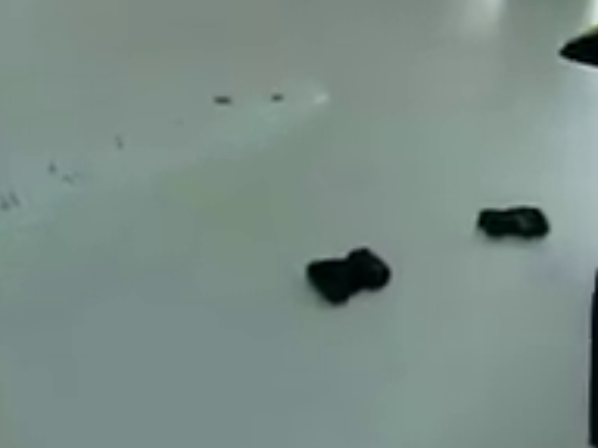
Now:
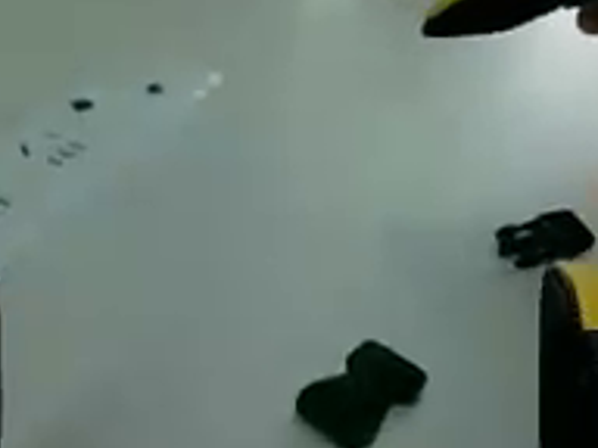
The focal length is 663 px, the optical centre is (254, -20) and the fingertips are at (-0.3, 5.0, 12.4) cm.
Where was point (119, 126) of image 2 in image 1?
[230, 122]
